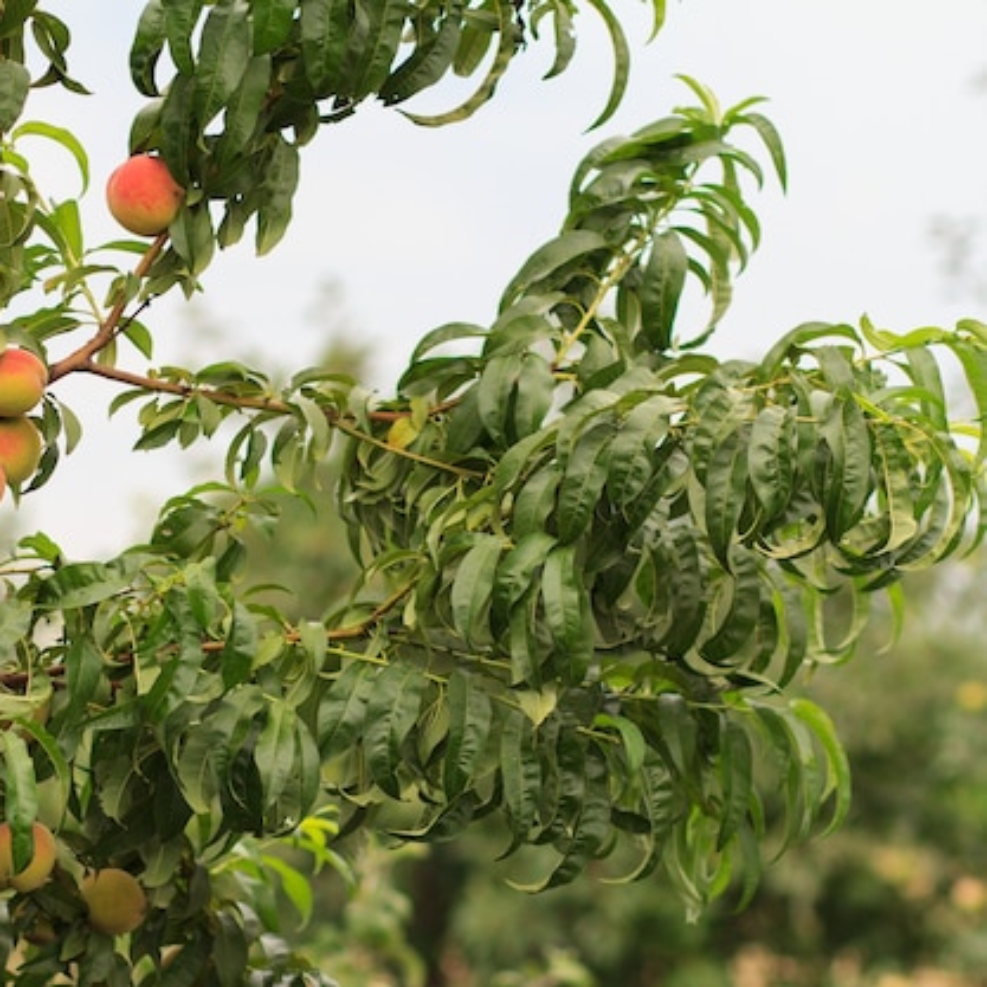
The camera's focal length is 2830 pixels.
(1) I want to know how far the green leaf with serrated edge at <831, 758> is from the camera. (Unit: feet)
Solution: ~7.4 feet
